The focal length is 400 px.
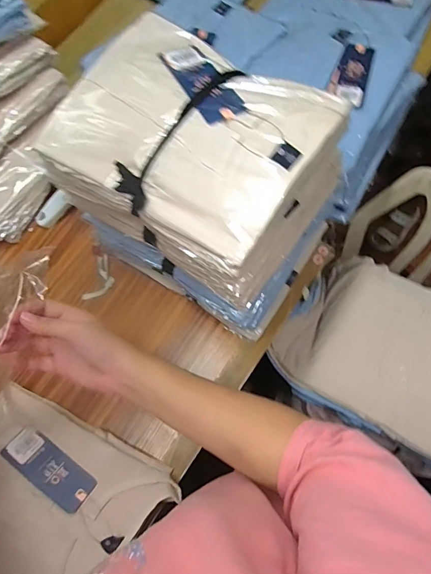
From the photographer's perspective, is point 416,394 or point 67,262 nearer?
point 67,262

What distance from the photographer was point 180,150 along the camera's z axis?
14.86 inches

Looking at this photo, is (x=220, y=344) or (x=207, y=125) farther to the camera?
(x=220, y=344)

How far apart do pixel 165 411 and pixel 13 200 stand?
0.429 m

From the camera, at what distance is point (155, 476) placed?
1.643 feet

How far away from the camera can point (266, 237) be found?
390 millimetres

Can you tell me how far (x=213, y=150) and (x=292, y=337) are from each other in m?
0.525

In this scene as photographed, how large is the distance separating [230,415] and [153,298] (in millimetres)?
272

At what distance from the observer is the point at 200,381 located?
1.293 ft

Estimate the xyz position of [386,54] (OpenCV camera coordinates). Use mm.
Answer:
(249, -336, 575)

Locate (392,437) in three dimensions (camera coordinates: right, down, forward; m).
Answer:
(0.332, 0.282, 0.717)

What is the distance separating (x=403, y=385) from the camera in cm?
73.1

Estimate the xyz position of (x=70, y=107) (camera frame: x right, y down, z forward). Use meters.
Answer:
(-0.146, -0.183, 0.424)

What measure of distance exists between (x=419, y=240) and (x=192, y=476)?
705 millimetres

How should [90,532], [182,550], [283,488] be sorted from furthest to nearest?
1. [90,532]
2. [283,488]
3. [182,550]

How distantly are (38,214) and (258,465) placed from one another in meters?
0.517

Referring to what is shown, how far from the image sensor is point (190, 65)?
1.381 feet

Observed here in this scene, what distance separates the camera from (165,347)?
0.581 metres

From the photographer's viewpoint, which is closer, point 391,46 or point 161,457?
point 161,457

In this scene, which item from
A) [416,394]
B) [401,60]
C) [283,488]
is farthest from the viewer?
[416,394]

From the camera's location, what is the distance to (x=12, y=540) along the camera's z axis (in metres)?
0.482

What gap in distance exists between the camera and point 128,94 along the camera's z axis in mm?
408

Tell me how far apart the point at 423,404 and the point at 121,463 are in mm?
560
